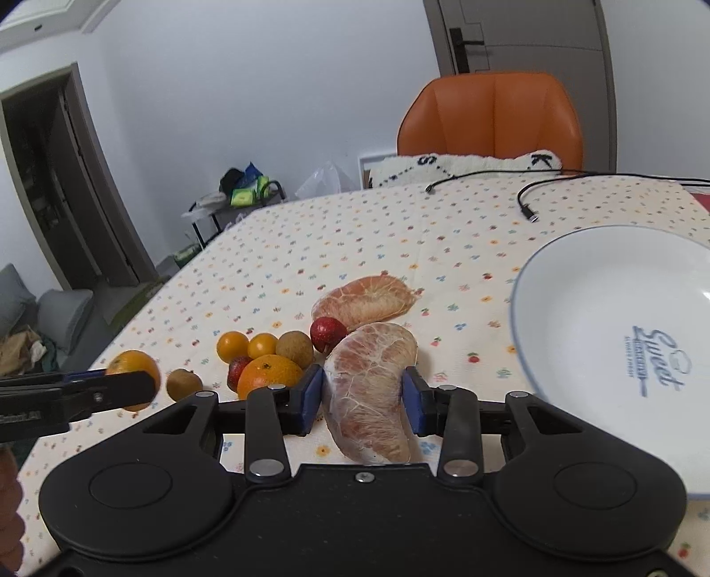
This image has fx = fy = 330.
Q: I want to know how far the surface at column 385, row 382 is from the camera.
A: ~12.5 centimeters.
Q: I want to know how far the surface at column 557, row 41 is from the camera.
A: ~100.3 centimeters.
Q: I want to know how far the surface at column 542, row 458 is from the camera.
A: ~5.5 centimeters.
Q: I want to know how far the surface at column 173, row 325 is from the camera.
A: ~30.4 centimeters.
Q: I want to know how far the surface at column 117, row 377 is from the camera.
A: ~13.4 centimeters.
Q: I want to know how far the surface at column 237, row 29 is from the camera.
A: ~130.5 centimeters.
